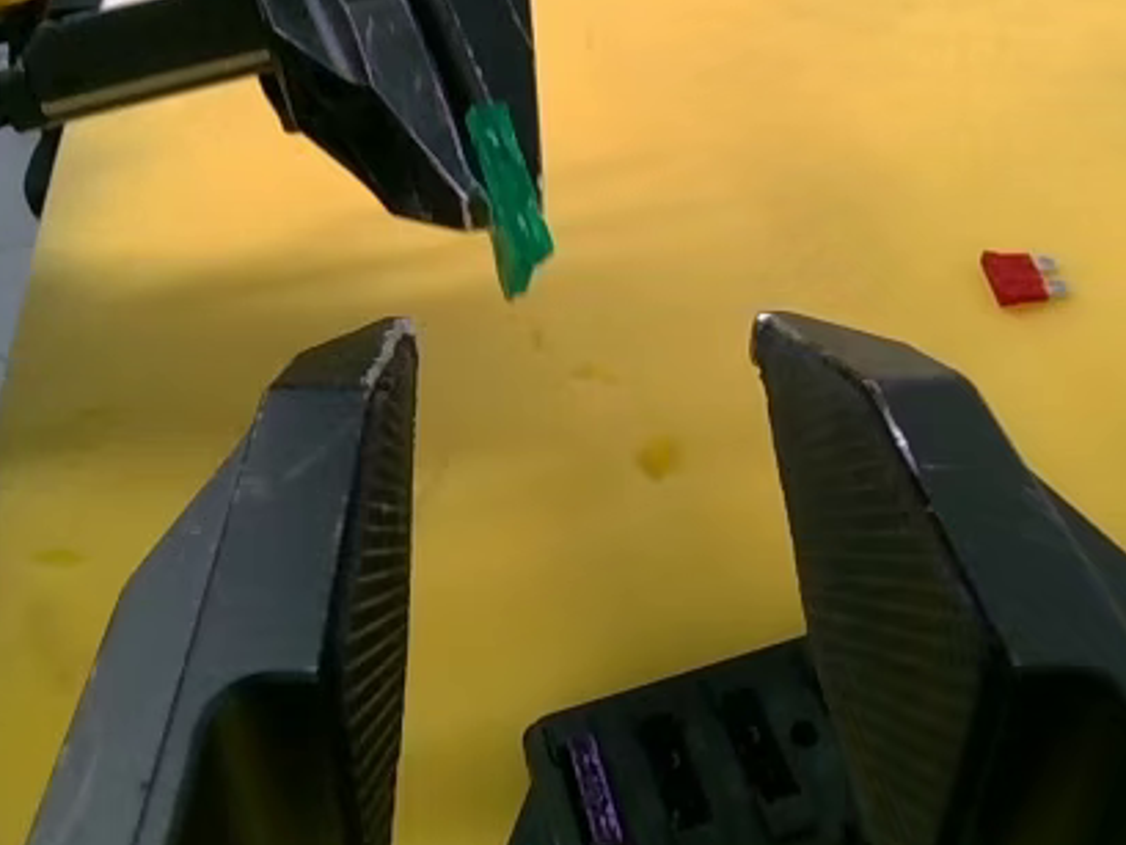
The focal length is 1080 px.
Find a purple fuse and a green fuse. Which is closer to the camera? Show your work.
Purple fuse: at (598, 802), depth ≈ 17.9 cm
Green fuse: at (513, 207), depth ≈ 12.0 cm
Compare the depths: 12.0 < 17.9
Closer to the camera: green fuse
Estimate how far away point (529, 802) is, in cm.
19.6
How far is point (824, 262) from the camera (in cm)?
31.2
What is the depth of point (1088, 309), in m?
0.284
